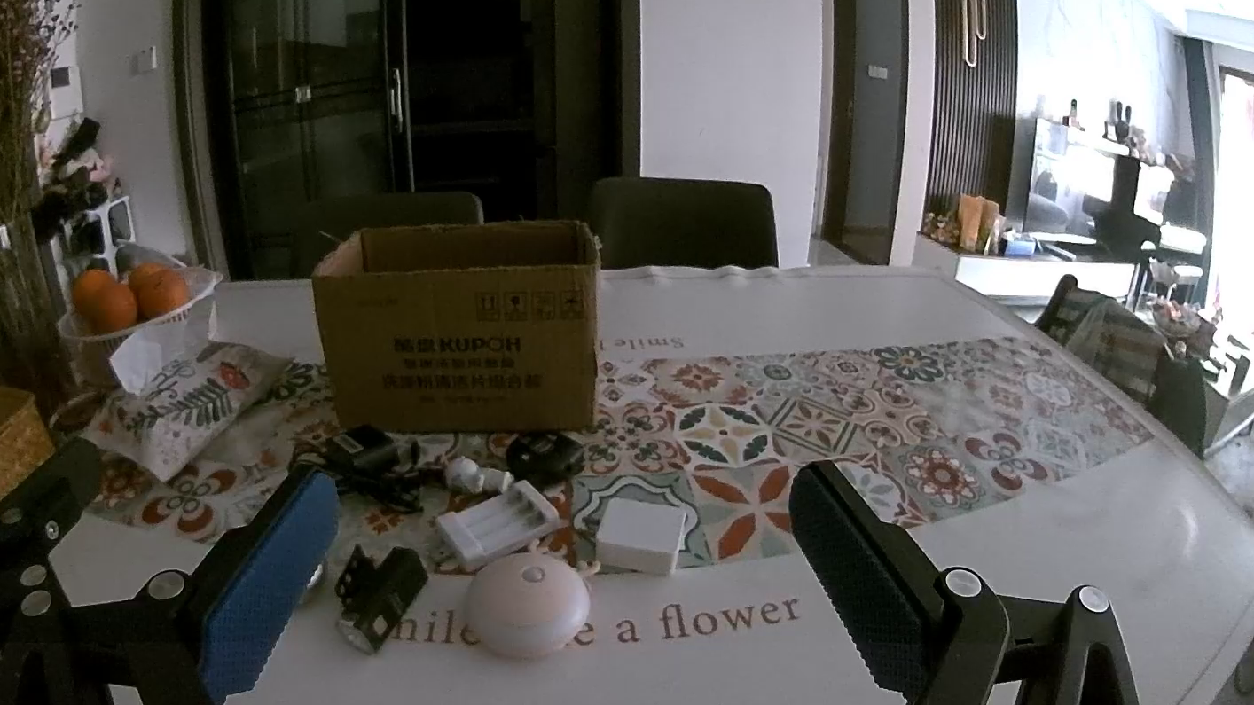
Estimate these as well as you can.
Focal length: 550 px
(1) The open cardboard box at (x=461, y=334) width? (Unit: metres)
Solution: Roughly 0.227 metres.
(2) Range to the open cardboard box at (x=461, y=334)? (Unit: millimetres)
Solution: Roughly 423 millimetres.
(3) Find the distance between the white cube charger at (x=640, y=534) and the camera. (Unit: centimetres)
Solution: Roughly 32.7 centimetres.
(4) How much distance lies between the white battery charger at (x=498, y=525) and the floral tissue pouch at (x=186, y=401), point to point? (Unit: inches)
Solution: Roughly 12.2 inches.
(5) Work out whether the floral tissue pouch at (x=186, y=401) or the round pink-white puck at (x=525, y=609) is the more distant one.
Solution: The floral tissue pouch.
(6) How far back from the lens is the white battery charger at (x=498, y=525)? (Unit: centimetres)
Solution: Roughly 35.7 centimetres.
